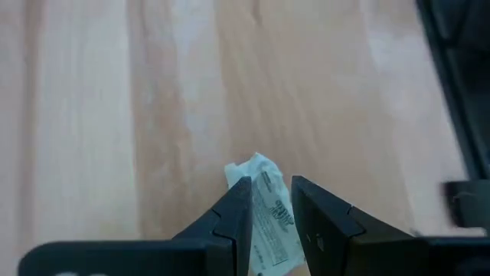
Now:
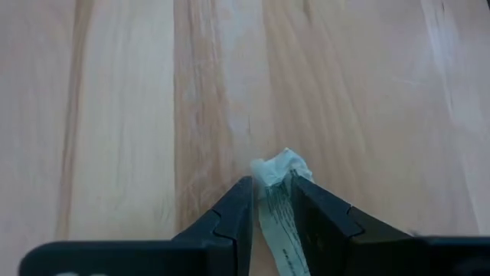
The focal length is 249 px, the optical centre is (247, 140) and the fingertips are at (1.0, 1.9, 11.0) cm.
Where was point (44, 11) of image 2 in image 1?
out of view
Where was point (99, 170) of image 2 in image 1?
[60, 173]
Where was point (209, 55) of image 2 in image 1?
[164, 59]
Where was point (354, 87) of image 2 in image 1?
[301, 86]
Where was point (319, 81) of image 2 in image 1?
[269, 81]
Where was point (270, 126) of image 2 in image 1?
[225, 125]
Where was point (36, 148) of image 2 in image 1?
out of view
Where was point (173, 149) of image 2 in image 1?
[133, 150]
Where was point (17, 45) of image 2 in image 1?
out of view
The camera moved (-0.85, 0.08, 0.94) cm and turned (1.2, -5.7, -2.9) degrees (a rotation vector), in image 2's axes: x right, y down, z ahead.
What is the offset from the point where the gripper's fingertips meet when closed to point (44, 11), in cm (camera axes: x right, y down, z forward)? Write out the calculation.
Match in image 1: out of view, so can't triangulate
Estimated depth ~ 11.1 cm
Right of the camera = (x - centre x) * depth / focal length = (44 - 247) * 11.1 / 249 = -9.0 cm
Down from the camera = (y - centre y) * depth / focal length = (11 - 140) * 11.1 / 249 = -5.8 cm
Offset = (right, down, depth) - fingertips = (-9.0, -5.8, 11.1) - (1.0, 1.9, 11.0) = (-10.0, -7.7, 0.1) cm
Between the fingers? no
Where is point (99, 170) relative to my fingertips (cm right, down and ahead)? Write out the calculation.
Match in image 1: (60, 173)
Lens distortion: small
Without the rotation = (60, 173) rotated by (-1.2, 5.7, 2.9) degrees = (94, 168)
Parallax in x = 94 - 99 = -5 px, too small to triangulate
Estimated depth ~ 9.8 cm
Right of the camera = (x - centre x) * depth / focal length = (99 - 247) * 9.8 / 249 = -5.8 cm
Down from the camera = (y - centre y) * depth / focal length = (170 - 140) * 9.8 / 249 = 1.2 cm
Offset = (right, down, depth) - fingertips = (-5.8, 1.2, 9.8) - (1.0, 1.9, 11.0) = (-6.8, -0.7, -1.2) cm
Between the fingers? no
